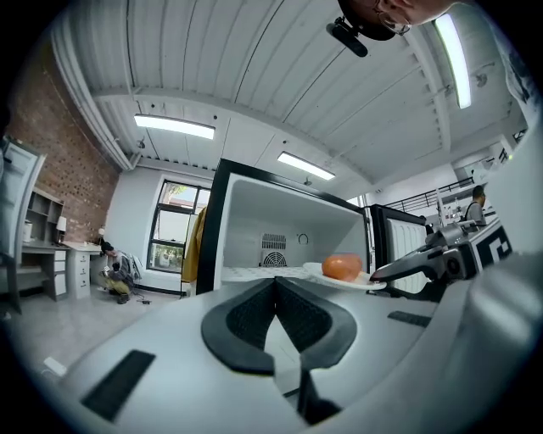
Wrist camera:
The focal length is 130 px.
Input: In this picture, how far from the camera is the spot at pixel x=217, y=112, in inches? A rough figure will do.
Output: Roughly 50 in.
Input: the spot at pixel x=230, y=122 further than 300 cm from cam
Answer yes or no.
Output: no
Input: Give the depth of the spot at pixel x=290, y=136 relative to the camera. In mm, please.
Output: Somewhere near 1664 mm.
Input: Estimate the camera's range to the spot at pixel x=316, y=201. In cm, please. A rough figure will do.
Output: 26 cm.
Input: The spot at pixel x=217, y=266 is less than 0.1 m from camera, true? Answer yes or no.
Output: no
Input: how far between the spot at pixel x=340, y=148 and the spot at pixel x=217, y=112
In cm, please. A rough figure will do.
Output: 207 cm or so.
